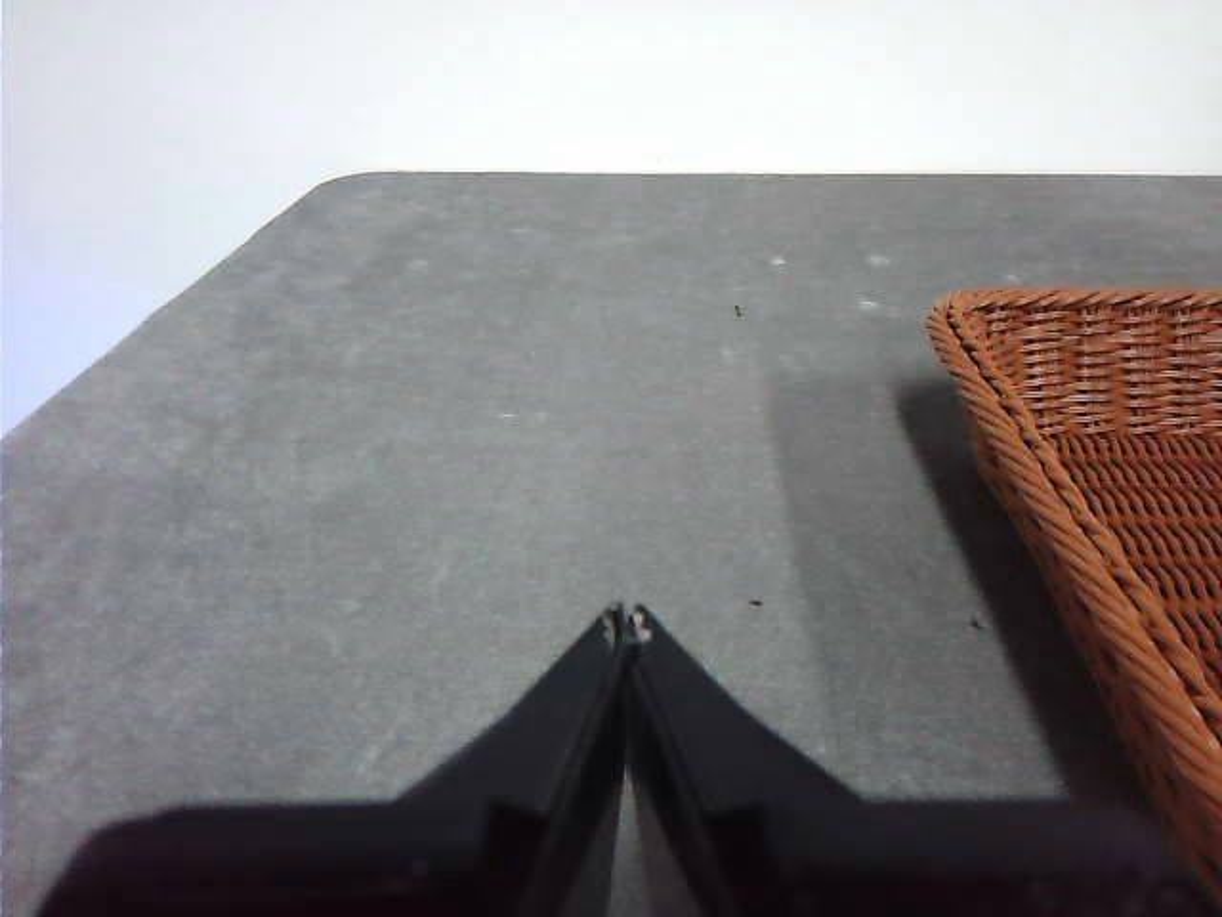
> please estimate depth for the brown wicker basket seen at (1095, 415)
369 millimetres
